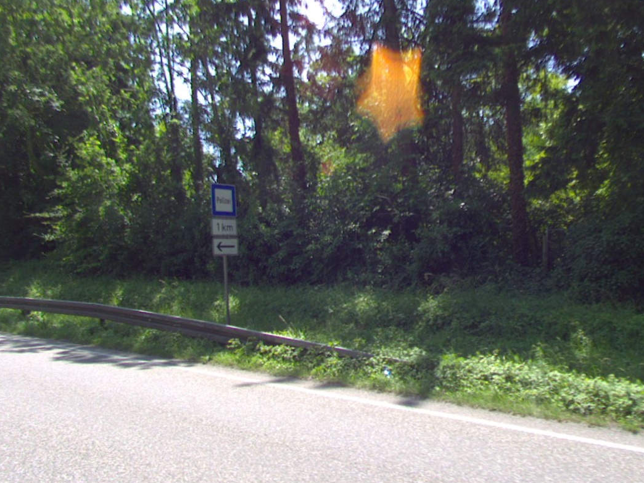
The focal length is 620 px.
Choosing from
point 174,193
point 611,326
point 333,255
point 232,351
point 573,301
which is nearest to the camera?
point 611,326

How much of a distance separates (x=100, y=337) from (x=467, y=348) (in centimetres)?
762

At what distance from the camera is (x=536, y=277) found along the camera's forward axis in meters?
12.3

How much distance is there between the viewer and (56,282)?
74.8 ft

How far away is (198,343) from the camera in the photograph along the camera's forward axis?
10.7m

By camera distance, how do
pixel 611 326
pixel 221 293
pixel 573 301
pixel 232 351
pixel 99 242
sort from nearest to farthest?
pixel 611 326, pixel 232 351, pixel 573 301, pixel 221 293, pixel 99 242

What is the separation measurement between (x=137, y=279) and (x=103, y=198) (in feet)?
12.6

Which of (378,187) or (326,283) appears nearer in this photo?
(326,283)

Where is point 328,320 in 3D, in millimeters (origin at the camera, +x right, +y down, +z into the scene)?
(133, 1570, 12497)

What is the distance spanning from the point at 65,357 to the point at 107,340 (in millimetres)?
1505

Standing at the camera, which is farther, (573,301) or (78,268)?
(78,268)

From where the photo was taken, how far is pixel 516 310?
33.0 feet

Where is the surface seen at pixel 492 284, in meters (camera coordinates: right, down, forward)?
(3.51, 0.86, 12.60)

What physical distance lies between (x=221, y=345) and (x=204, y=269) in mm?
9134

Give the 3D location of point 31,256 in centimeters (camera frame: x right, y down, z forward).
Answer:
(-1414, 72, 3021)

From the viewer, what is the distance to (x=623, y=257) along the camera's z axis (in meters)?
10.3

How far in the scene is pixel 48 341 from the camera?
13647 mm

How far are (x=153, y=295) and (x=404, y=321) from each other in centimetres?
921

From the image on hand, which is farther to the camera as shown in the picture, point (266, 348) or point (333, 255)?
point (333, 255)

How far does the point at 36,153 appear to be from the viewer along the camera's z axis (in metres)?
29.8

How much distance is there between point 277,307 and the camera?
13795 mm

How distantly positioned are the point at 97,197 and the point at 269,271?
939 cm

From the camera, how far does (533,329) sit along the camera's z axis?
9.53 m
